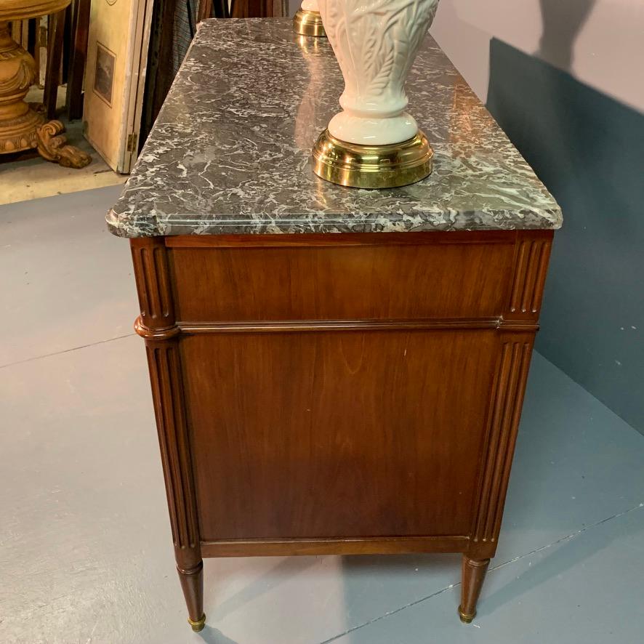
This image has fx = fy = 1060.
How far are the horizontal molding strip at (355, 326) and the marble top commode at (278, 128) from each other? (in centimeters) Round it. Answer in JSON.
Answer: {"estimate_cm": 34}
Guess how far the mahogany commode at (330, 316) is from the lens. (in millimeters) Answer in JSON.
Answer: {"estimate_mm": 1325}
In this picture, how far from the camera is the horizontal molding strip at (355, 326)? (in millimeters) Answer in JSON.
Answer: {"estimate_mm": 1333}
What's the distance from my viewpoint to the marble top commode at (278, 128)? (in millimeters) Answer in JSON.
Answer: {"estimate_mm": 1489}
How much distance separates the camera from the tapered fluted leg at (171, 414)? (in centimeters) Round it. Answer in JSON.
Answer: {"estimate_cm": 139}
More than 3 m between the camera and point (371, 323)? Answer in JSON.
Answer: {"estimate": false}
